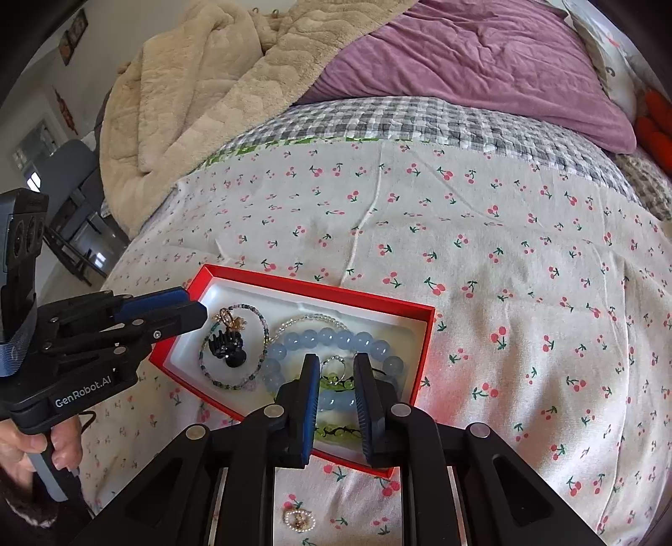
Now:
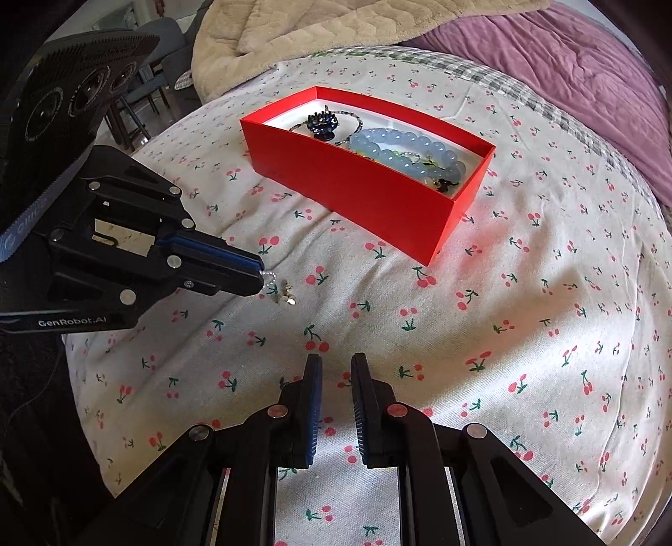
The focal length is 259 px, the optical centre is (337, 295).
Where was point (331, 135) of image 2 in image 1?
[242, 354]
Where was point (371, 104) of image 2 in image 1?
[271, 282]
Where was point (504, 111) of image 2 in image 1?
[429, 165]
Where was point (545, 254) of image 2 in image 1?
[517, 388]
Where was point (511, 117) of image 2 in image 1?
[439, 170]
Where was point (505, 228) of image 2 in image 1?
[467, 377]
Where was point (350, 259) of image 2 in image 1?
[316, 486]
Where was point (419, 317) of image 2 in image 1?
[392, 522]
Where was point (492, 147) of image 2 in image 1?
[432, 313]
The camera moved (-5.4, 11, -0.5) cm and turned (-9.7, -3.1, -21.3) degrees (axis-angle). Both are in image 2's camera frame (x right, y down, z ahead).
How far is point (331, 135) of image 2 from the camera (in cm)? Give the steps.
In image 1: (242, 354)
Lens distortion: too large to triangulate
Estimated depth: about 17.0 cm
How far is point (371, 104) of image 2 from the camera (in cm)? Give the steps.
In image 1: (271, 282)
Lens distortion: too large to triangulate
Estimated depth: about 17.5 cm
